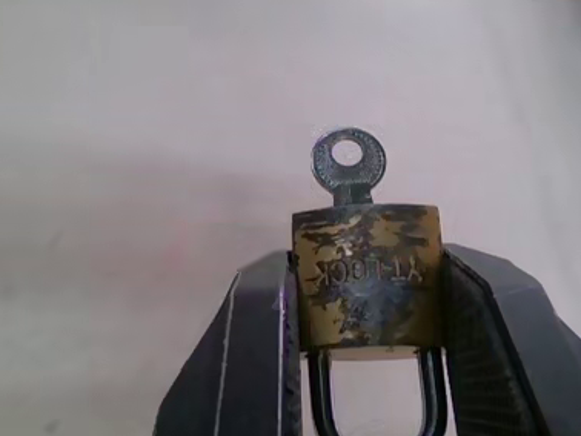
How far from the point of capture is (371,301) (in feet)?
0.29

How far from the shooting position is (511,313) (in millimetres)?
71

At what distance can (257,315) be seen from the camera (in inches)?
3.01

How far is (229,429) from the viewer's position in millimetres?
61

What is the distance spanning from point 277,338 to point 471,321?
0.083 feet

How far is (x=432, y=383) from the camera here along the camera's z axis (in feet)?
0.28

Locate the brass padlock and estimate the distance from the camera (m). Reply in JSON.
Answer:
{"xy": [368, 278], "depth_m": 0.091}

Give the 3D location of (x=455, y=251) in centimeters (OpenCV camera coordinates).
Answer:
(2.5, 0.5, 9.3)

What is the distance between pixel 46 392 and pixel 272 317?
6.3cm

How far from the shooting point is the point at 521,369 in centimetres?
6.4

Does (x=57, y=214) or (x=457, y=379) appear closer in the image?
(x=457, y=379)

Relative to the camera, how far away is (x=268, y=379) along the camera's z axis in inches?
2.59

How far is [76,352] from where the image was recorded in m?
0.12

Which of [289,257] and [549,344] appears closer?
[549,344]

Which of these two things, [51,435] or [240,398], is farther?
[51,435]

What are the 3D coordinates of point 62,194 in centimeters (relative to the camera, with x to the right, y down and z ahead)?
(-5.1, -0.5, 13.5)

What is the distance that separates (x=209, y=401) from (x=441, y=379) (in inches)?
1.45
